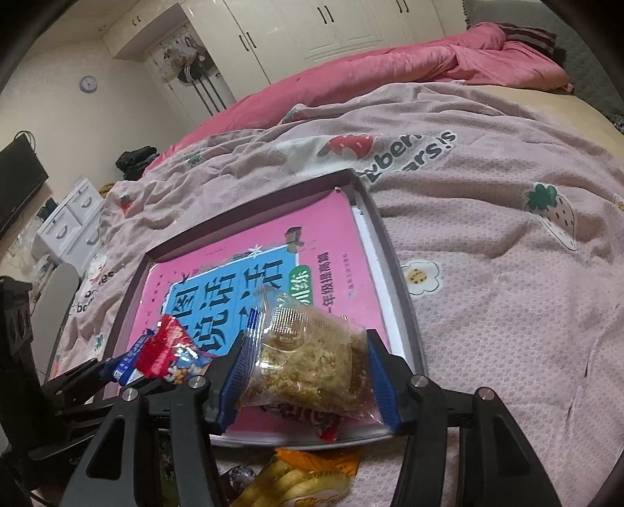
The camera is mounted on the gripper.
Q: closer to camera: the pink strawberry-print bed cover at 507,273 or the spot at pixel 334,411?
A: spot at pixel 334,411
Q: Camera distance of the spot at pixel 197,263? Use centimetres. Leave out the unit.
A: 26.6
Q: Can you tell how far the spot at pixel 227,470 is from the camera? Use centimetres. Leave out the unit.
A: 10.3
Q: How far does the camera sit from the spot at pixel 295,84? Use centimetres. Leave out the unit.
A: 53.6
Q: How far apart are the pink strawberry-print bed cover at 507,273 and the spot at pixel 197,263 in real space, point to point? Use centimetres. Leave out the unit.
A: 30.7
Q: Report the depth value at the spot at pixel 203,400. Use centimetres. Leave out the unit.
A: 6.8
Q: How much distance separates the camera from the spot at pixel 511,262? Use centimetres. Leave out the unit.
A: 12.9
